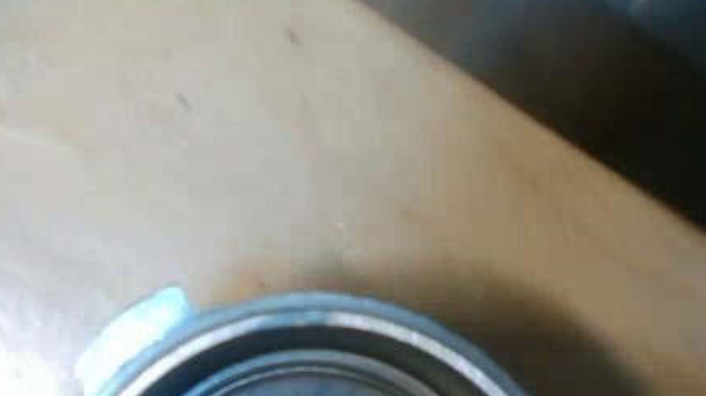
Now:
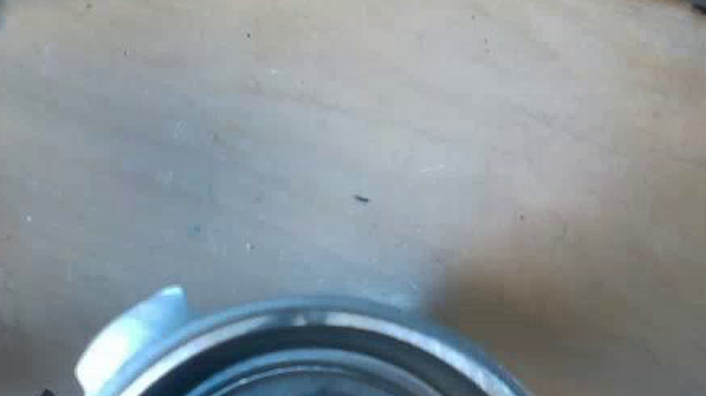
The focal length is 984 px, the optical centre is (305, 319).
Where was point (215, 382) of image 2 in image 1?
moved
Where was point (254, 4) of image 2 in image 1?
[280, 230]
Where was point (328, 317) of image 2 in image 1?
moved
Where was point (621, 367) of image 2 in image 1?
out of view
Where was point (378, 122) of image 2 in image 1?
out of view
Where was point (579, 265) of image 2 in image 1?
out of view
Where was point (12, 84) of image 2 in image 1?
out of view
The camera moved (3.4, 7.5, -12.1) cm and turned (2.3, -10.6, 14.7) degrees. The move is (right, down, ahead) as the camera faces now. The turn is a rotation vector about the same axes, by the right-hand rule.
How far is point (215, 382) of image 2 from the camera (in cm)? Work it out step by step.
Same point in image 1: it moved, so can't triangulate
Estimated depth ≈ 11.5 cm
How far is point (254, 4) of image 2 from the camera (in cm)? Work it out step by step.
Same point in image 1: (280, 230)
Lens distortion: small
With the camera's turn undone = (280, 230) rotated by (-2.3, 10.6, -14.7) degrees = (444, 255)
Parallax in y = 255 - 4 = 251 px
Pixels from centre = 255 - 319 = -64 px
Depth = (focal length × move down - pixels from centre × move ahead) / parallax = (984 × 7.5 - (-64) × (-12.1)) / 251 = (7380 - 774.4) / 251 = 6605.6 / 251 = 26.3 cm
